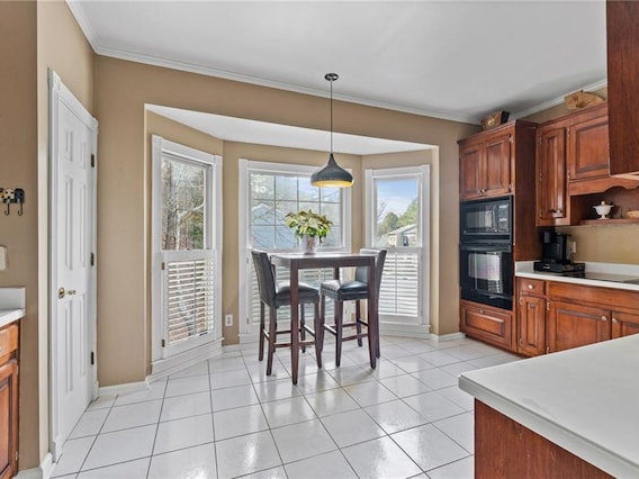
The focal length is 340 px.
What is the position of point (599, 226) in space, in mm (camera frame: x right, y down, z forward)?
(2647, -123, 3215)

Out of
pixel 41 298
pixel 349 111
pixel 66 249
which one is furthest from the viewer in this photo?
pixel 349 111

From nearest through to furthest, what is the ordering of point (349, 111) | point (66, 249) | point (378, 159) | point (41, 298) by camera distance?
1. point (41, 298)
2. point (66, 249)
3. point (349, 111)
4. point (378, 159)

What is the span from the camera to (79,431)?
2204mm

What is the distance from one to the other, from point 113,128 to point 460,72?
2.85 m

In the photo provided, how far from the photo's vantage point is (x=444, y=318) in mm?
3999

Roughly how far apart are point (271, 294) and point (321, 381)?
0.85 meters

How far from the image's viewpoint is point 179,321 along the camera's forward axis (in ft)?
10.5

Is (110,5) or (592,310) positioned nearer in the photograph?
(110,5)

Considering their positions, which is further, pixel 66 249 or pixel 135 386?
pixel 135 386

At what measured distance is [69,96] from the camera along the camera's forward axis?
208cm

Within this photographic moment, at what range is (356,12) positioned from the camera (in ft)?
7.09

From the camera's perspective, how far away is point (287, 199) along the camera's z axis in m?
4.06

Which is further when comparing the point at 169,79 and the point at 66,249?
the point at 169,79

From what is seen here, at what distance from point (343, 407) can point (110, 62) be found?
3.09 metres

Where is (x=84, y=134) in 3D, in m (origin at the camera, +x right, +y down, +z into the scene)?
(-1.61, -0.72, 2.39)

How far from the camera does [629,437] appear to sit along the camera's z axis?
59 cm

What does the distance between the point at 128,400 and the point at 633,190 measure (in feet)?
14.7

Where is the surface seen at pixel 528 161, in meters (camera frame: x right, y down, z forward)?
(2.10, -0.78, 3.42)

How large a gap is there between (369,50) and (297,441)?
2.74 m

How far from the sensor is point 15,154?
175 centimetres

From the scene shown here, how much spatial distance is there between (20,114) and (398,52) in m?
2.41

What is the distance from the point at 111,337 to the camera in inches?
104
